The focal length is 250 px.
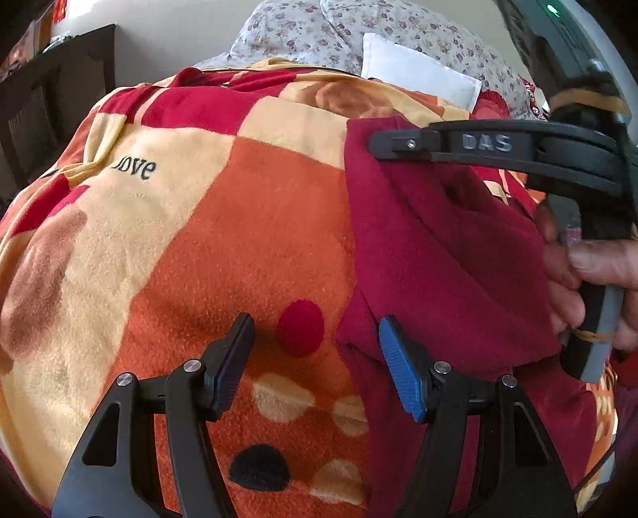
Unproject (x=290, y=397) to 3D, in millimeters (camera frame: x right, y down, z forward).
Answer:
(-13, 69, 111)

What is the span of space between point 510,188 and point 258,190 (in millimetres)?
428

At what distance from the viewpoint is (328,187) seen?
0.563 feet

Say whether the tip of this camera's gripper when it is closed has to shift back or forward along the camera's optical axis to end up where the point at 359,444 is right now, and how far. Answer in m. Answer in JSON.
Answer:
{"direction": "back", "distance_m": 0.027}

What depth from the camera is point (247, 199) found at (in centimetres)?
16.0

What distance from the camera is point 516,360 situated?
0.379 ft

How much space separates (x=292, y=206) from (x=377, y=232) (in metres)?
0.06

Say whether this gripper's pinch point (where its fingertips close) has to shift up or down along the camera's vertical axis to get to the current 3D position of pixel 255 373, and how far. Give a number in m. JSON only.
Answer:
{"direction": "down", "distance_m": 0.022}

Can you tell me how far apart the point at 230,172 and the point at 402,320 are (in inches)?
5.96

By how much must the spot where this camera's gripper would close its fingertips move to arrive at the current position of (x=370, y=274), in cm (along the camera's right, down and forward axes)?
(3.0, -2.7, 0.3)

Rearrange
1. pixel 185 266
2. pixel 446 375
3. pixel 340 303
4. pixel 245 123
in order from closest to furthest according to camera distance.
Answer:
pixel 446 375 < pixel 185 266 < pixel 340 303 < pixel 245 123

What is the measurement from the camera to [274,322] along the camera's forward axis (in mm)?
131

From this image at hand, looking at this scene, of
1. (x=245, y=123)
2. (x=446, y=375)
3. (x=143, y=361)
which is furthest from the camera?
(x=245, y=123)

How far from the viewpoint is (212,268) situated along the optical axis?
13.2 cm

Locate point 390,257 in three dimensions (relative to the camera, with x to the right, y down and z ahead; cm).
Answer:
(4.1, -0.2, 13.1)

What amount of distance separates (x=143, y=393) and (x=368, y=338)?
0.11 meters

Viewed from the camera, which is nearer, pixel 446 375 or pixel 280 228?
pixel 446 375

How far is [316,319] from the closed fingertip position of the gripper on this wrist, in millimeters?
8

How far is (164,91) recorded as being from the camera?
0.18m

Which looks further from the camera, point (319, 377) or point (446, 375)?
point (319, 377)

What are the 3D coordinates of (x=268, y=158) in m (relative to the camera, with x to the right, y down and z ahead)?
(-0.035, -0.076, 0.170)

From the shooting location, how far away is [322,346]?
0.13m

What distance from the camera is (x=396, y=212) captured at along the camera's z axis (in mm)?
139

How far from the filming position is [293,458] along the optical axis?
0.09 m

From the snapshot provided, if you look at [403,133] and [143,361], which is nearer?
[143,361]

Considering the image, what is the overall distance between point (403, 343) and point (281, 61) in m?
0.69

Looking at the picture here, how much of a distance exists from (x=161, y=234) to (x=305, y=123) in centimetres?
13.8
